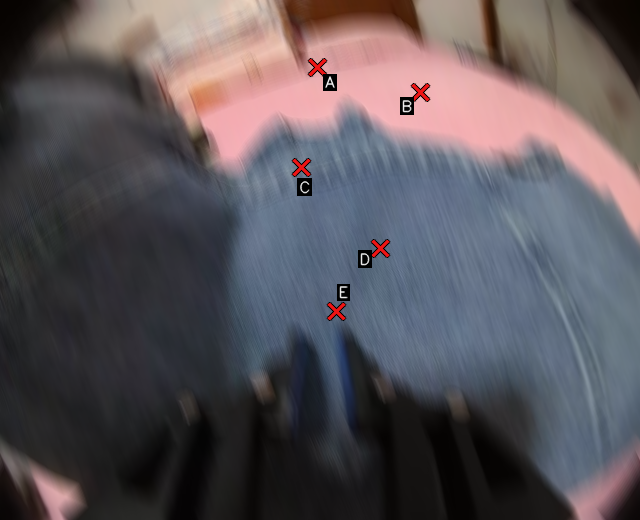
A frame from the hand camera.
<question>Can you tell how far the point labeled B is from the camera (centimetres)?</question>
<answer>34.1</answer>
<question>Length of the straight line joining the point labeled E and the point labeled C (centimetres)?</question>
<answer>13.0</answer>
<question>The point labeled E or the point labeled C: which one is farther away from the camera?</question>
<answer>point labeled C</answer>
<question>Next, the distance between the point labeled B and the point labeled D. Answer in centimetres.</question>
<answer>42.4</answer>
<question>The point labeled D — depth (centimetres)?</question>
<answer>13.0</answer>
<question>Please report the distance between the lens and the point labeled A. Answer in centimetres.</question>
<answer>75.5</answer>
